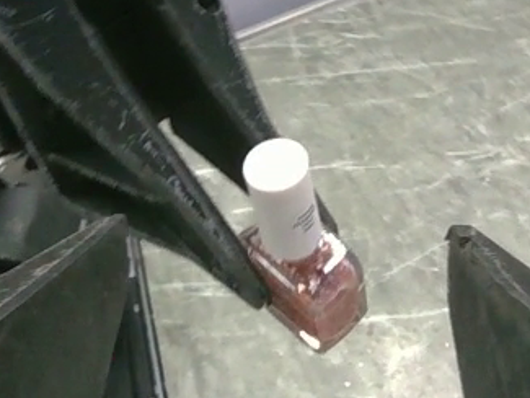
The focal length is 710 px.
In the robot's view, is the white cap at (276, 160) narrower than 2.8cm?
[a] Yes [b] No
a
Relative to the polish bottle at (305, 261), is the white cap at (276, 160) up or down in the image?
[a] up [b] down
a
